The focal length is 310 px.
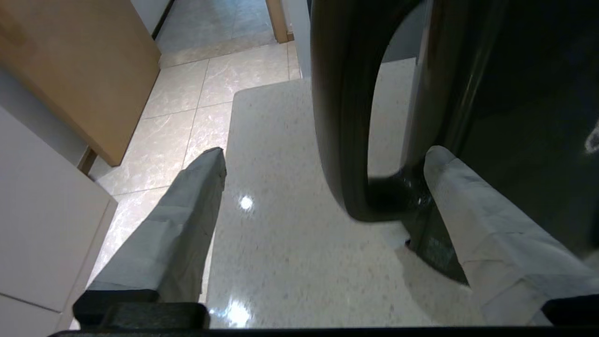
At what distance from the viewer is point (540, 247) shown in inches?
3.46

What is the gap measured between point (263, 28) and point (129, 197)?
1.628m

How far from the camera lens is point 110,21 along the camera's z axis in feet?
5.986

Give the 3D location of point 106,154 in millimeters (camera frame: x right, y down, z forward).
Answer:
(-1043, -105, 1601)

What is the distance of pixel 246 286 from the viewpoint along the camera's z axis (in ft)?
0.845

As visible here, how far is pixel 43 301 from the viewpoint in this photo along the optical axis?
1.060m

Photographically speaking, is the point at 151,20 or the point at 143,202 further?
the point at 151,20

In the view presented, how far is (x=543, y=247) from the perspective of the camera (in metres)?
0.088

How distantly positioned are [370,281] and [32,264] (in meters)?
1.297

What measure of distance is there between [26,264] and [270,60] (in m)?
1.655

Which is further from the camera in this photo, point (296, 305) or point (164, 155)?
point (164, 155)

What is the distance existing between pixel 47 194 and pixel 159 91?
44.54 inches

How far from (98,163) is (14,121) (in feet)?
2.227

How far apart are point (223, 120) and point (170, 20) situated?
1.811 meters

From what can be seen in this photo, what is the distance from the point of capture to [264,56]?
2097 mm

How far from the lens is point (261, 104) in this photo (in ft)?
1.354

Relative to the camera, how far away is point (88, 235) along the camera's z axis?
1.290 m

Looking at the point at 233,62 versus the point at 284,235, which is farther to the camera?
the point at 233,62

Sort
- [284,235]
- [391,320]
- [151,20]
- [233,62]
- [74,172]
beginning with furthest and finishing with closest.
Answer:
[151,20]
[233,62]
[74,172]
[284,235]
[391,320]

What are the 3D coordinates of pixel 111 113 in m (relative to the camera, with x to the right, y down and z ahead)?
(-1.065, -0.335, 1.679)

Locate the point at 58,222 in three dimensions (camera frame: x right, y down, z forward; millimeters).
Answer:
(-946, 189, 1164)

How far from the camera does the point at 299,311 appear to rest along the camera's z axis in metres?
0.238

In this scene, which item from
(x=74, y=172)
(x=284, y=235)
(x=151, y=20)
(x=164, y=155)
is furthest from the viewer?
(x=151, y=20)
